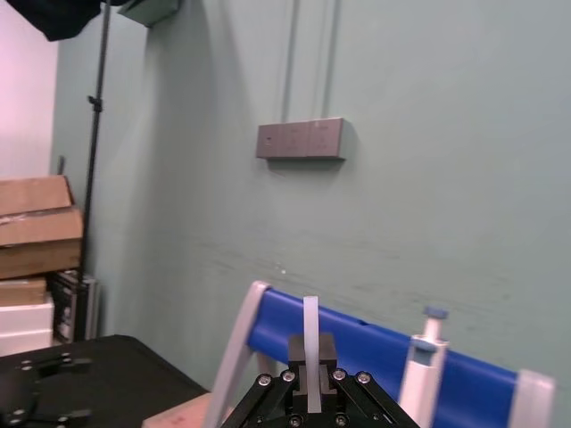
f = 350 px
estimated depth of point (80, 135):
193.6 centimetres
depth at point (192, 109):
120.2 centimetres
point (239, 171) or point (433, 210) farther away:
Point (239, 171)
point (471, 283)-point (275, 196) closer to camera:
Point (471, 283)
camera range to point (398, 221):
70.7 centimetres
d(point (471, 283), point (192, 109)):
100.7 centimetres
